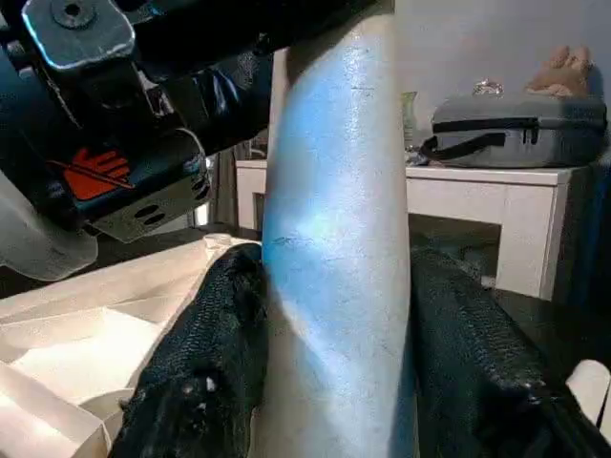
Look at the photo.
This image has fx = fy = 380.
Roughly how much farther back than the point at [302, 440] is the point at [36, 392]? 26 cm
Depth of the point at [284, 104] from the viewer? 11 cm
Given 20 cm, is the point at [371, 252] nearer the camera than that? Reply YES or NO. YES
